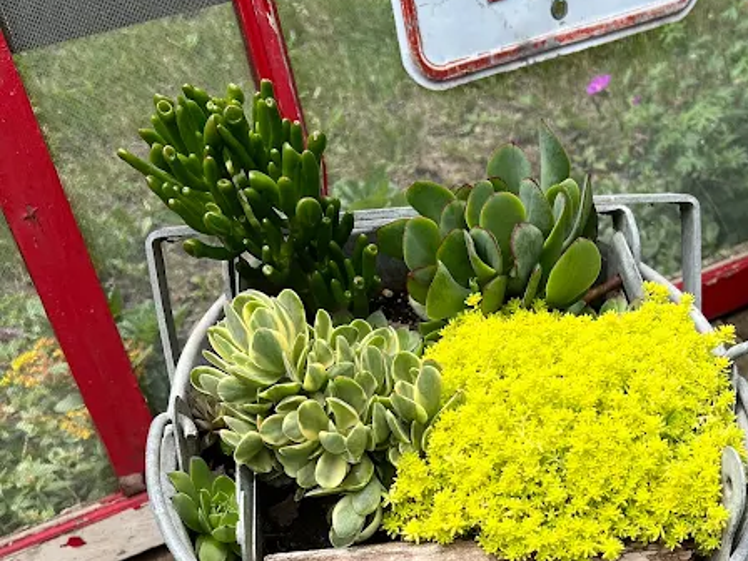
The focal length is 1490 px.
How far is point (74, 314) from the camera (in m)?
1.018
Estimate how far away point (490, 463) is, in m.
0.805
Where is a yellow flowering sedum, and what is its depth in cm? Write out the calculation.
Location: (573, 436)
Edges: (396, 480), (733, 396)
Span in pixels = √((733 - 396)² + (480 - 396)²) = 347 px
Actual span ≈ 19.1 cm
Depth = focal length × actual span / span in pixels = 1490 × 19.1 / 347 = 82.0 cm
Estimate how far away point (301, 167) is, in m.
0.844
